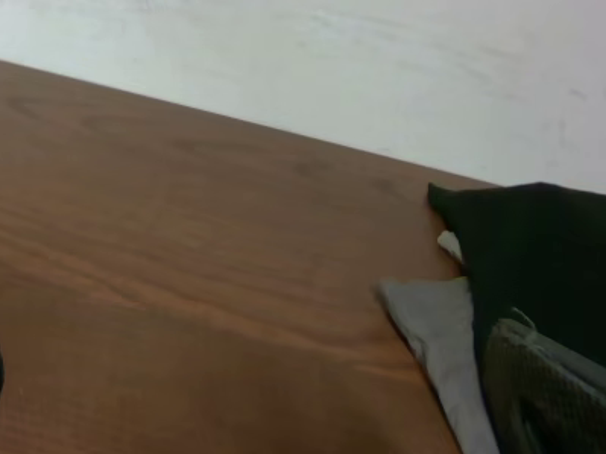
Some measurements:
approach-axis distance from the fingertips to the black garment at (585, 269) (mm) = 249
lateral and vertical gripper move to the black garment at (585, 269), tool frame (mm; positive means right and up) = [+269, -148]
